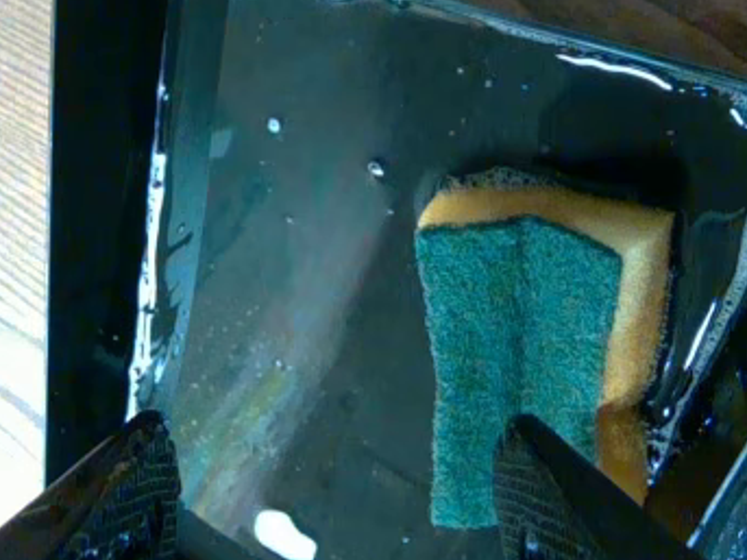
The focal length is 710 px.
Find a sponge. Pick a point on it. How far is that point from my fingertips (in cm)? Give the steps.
Where the fingertips would meet: at (326, 452), depth ≈ 9.5 cm
Sponge: at (539, 253), depth ≈ 15.0 cm
Forward = object depth - fingertip depth = 15.0 - 9.5 = 5.5 cm
Right of the fingertips ≈ 4.4 cm
Down from the fingertips ≈ -2.3 cm
Straight-line distance = √(forward² + right² + down²) = √(5.5² + 4.4² + (-2.3)²) = 7.4 cm
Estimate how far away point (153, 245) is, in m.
0.251
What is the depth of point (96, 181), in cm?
23.1
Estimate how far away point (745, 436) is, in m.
0.161
